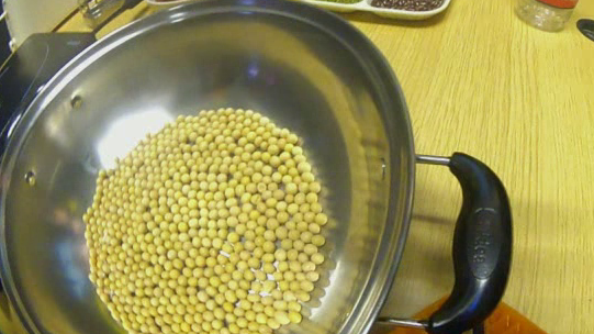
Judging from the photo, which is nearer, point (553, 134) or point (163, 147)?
point (553, 134)

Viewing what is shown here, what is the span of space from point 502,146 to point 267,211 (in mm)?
155

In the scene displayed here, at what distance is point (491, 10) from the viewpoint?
29.4 centimetres

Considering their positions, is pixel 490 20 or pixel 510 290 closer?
pixel 510 290

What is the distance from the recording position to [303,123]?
21.2 cm

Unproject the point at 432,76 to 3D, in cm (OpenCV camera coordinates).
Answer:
(10.0, -8.0, 24.9)

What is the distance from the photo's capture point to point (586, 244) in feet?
0.477

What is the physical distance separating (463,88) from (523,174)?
92mm

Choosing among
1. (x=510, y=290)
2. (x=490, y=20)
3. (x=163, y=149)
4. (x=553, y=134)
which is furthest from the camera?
(x=490, y=20)

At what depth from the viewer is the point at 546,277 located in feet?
0.473

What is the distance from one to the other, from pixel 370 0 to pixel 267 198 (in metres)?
0.242

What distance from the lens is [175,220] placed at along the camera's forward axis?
212 mm

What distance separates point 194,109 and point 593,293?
293 mm

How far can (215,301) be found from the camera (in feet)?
0.593

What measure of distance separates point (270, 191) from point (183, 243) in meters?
0.066

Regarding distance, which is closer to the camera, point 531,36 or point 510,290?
point 510,290

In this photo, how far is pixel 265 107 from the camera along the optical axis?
0.767 ft

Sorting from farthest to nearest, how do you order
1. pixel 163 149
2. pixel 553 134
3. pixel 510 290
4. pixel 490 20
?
pixel 490 20
pixel 163 149
pixel 553 134
pixel 510 290

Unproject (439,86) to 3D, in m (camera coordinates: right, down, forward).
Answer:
(0.104, -0.070, 0.241)

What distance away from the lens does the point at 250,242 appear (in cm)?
19.4

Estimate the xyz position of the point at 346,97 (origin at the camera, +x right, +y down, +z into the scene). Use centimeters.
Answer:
(2.4, -4.0, 17.5)

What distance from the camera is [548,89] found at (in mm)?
218

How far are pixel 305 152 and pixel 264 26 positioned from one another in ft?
0.311
